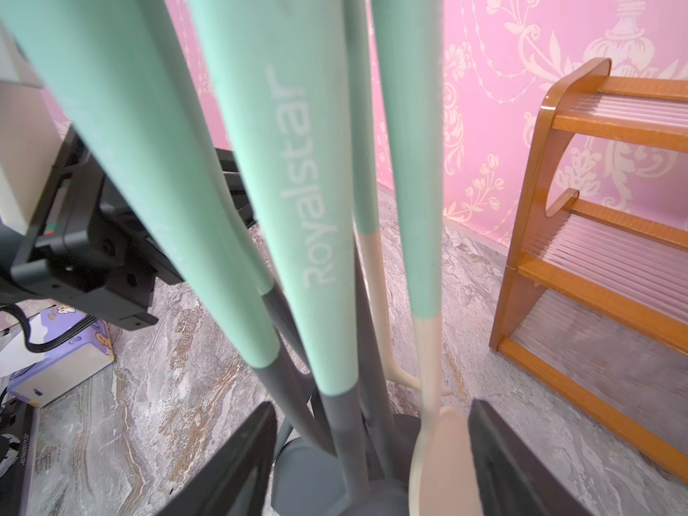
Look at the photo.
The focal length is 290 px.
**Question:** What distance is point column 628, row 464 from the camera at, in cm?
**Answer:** Depth: 27.1 cm.

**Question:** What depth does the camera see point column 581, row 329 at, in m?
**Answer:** 0.374 m, roughly.

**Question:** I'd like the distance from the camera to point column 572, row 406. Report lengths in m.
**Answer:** Around 0.316 m.

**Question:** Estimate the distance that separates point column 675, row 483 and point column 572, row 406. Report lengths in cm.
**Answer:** Around 9.2 cm.

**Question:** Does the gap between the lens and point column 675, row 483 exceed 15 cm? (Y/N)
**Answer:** Y

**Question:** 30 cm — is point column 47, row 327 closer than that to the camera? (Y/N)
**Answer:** N

